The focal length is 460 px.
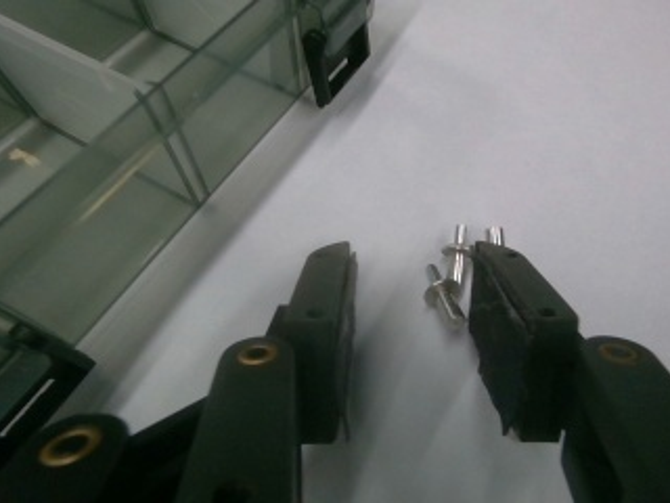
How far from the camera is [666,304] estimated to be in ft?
0.371

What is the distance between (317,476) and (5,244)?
0.073 metres

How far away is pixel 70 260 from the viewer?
0.303ft

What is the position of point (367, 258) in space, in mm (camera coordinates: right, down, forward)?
(9, 2, 121)

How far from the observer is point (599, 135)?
5.50 inches

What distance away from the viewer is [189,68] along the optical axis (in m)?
0.095

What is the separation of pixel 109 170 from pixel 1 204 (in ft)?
0.202

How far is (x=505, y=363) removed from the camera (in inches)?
3.00

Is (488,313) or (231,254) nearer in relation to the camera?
(488,313)

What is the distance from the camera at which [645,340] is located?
0.357 ft

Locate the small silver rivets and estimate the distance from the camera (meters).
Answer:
[453,271], 0.115 meters

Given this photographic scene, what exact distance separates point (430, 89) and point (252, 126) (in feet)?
0.204

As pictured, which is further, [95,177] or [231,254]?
[231,254]

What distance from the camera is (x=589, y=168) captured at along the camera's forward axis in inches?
5.26

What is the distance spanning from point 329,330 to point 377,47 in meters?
0.123

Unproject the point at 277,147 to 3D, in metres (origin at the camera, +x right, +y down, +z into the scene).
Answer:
(-0.017, -0.031, 0.138)

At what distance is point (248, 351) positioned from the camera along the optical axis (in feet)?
0.229

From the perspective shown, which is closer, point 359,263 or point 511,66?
point 359,263
